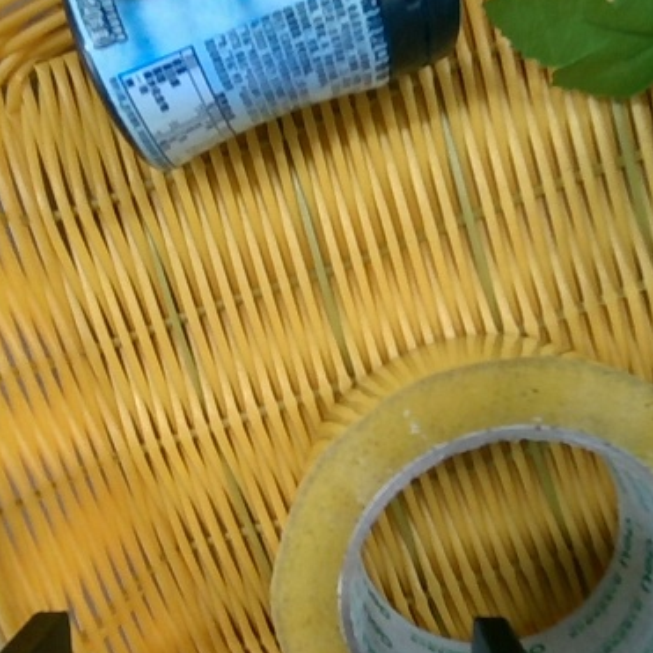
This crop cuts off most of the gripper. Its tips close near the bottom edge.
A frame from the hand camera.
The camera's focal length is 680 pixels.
**Move the jaws to point at the tape at <530, 400>: how far each way?
[A] 5.4 cm to the right / 5.8 cm up
[B] 5.4 cm to the right / 5.8 cm down
[C] 5.4 cm to the left / 5.8 cm up
[D] 5.4 cm to the left / 5.8 cm down**
[A]

